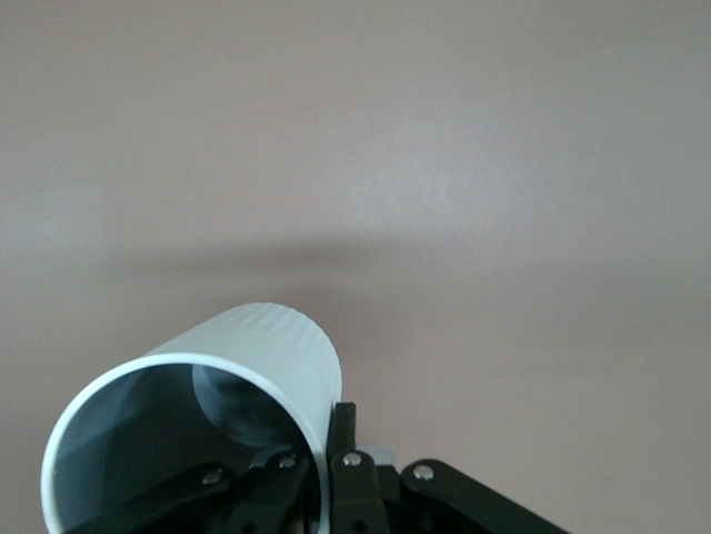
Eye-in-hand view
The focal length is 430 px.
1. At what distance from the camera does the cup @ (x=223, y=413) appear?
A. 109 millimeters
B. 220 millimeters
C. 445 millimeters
B. 220 millimeters
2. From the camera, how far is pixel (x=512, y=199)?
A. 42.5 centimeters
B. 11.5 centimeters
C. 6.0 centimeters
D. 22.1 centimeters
A. 42.5 centimeters
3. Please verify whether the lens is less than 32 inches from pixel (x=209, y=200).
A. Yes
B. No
A. Yes
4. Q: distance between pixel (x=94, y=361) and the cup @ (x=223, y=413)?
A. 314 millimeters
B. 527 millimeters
A. 314 millimeters
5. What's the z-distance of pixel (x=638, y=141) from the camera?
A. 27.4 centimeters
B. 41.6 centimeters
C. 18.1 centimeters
B. 41.6 centimeters
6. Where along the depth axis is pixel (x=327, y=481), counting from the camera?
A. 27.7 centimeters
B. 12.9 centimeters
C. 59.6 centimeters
B. 12.9 centimeters
